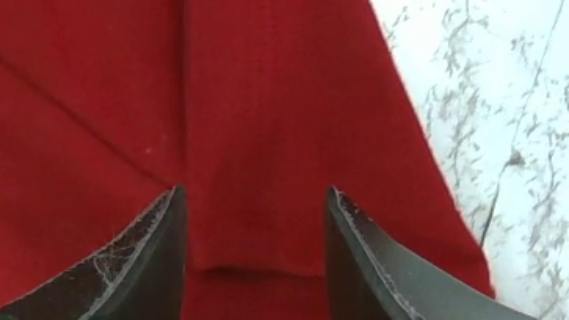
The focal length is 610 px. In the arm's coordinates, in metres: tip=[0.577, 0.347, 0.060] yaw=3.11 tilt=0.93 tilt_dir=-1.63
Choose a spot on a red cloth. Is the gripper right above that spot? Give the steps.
Red cloth: pixel (123, 25)
Spot straight below the gripper: (250, 201)
Error right in the picture ~ -0.037 m
Error up in the picture ~ 0.051 m
Picture right, in the arm's axes = (cos(yaw), sin(yaw)) = (cos(3.11), sin(3.11)) = (-1.000, 0.032)
Picture up, in the arm's axes = (-sin(yaw), cos(yaw)) = (-0.032, -1.000)
Move = error right * picture right + error up * picture up = -0.037 * (-1.000, 0.032) + 0.051 * (-0.032, -1.000) = (0.035, -0.052) m
New position = tip + move = (0.577, 0.347) + (0.035, -0.052) = (0.612, 0.295) m
Distance to move = sqrt(0.035**2 + (-0.052)**2) = 0.063 m
Lined up (within 0.02 m)? 0.063 >= 0.02, so no
